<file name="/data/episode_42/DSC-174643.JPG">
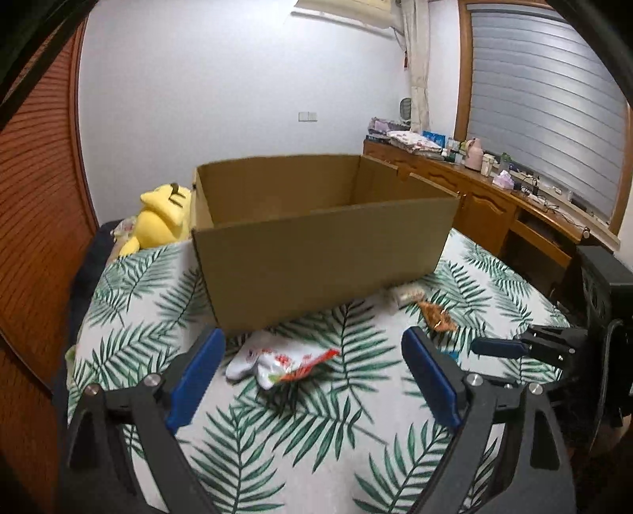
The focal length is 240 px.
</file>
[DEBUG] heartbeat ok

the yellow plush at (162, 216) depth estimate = 72.1 centimeters.
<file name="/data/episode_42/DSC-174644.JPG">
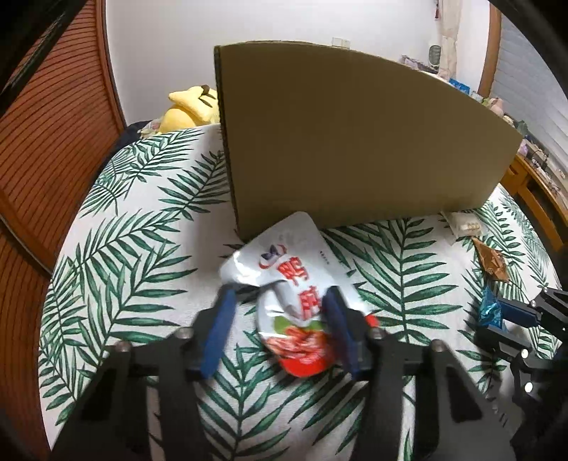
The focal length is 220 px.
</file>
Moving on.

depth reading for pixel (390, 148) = 10.8 centimeters.
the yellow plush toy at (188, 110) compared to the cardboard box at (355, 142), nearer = The cardboard box.
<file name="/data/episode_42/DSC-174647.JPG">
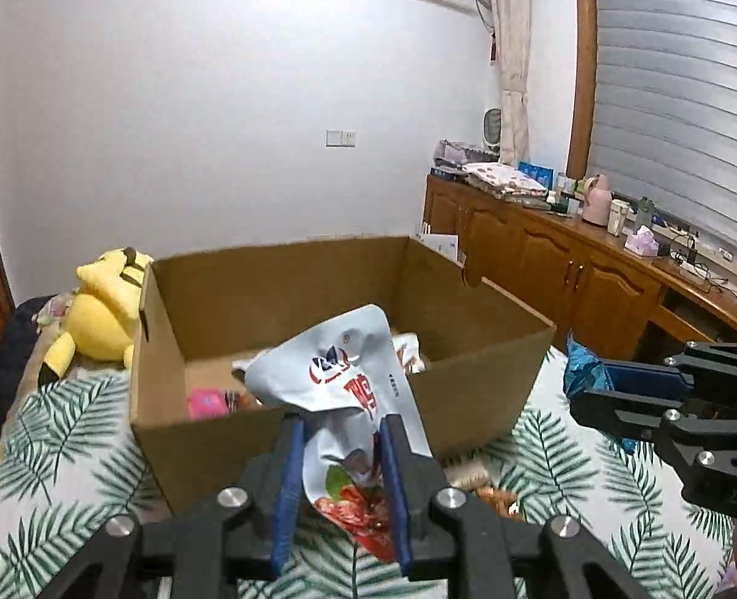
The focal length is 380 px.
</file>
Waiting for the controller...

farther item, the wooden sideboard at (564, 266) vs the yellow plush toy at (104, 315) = The wooden sideboard.
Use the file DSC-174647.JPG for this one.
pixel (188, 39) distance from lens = 137.2 centimeters.
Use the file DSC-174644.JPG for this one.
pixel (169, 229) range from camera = 15.8 centimeters.
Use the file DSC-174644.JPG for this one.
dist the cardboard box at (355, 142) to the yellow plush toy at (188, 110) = 75.1 centimeters.
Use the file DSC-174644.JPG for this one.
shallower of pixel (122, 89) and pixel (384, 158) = Pixel (384, 158).
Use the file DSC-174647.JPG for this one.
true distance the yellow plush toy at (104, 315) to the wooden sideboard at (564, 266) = 165.2 centimeters.
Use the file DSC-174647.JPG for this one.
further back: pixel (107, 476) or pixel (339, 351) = Pixel (107, 476).
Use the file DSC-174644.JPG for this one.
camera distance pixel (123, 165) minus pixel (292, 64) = 16.1 centimeters.
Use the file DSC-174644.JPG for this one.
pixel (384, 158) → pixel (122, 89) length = 219.2 centimeters.
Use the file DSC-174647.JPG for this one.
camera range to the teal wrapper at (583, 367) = 14.7 centimeters.
